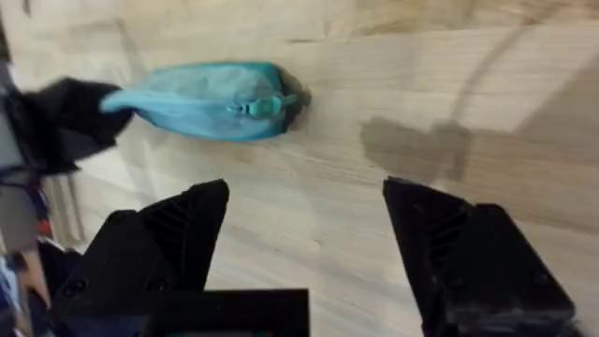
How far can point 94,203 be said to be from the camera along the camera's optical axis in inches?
27.33

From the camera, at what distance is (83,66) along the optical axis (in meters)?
0.587

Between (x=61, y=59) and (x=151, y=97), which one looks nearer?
(x=151, y=97)

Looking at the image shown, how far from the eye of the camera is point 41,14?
24.86 inches

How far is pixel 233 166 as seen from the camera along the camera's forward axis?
0.426 meters

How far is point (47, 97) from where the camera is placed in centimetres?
38.4

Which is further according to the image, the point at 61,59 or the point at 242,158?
the point at 61,59

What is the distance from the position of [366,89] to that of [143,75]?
347mm

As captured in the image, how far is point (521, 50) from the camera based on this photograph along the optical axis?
0.755 feet

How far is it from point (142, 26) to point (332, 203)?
1.167ft

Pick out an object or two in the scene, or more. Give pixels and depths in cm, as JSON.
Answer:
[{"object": "pouch", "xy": [211, 101], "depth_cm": 31.1}]

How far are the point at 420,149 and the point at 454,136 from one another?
2.9 centimetres

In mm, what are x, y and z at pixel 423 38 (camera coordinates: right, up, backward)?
(93, 97, -264)

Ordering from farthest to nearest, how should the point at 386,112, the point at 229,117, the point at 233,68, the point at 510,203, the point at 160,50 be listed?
the point at 160,50, the point at 233,68, the point at 229,117, the point at 386,112, the point at 510,203

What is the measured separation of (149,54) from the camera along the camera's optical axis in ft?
1.547

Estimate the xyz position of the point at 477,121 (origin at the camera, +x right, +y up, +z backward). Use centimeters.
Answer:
(13.0, 3.2, -25.6)

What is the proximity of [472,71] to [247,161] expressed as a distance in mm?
256

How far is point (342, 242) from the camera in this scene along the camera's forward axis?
35.7 centimetres
